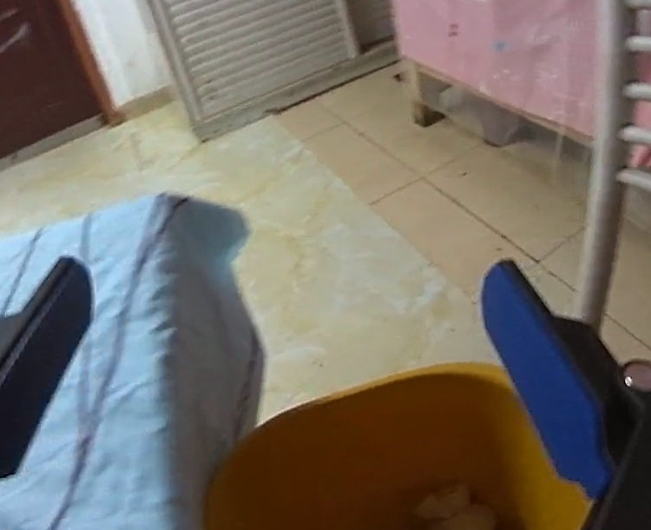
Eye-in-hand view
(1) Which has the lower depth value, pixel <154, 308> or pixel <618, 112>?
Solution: pixel <154, 308>
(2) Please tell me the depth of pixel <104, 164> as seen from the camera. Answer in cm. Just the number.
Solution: 215.4
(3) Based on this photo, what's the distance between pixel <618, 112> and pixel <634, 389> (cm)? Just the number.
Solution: 35.7
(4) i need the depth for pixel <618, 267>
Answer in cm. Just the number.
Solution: 113.4
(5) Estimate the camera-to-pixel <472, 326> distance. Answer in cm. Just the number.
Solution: 115.5
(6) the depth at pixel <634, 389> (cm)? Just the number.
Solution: 7.6
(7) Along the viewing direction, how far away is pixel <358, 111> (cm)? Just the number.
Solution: 199.4
